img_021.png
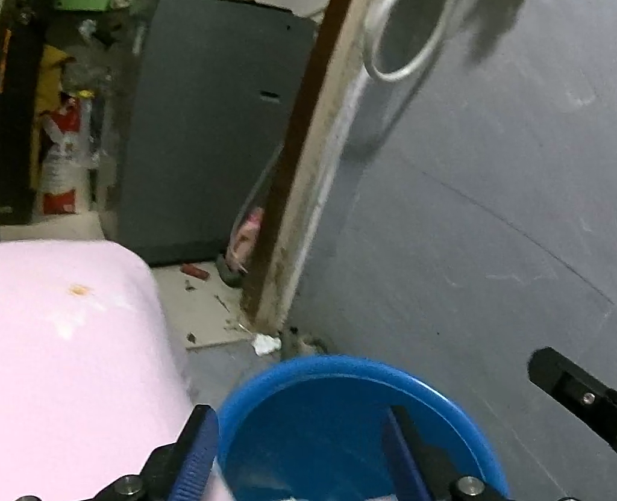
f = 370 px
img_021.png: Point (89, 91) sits 123.6 cm from the camera.
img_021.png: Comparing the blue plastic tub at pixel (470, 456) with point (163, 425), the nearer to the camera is point (163, 425).
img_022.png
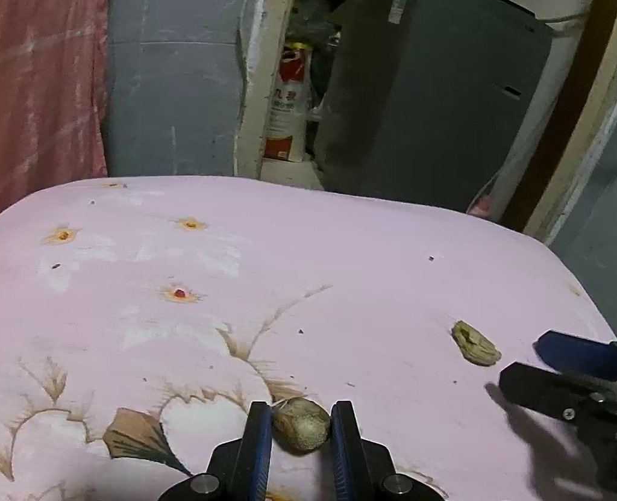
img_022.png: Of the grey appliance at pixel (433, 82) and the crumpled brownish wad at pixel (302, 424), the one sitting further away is the grey appliance.
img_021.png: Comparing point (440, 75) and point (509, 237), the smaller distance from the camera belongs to point (509, 237).
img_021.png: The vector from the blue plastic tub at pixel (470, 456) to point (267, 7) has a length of 112.0 cm.
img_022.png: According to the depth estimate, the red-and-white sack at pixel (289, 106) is 140.9 cm from the camera.
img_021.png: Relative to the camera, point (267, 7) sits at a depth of 89.6 cm.
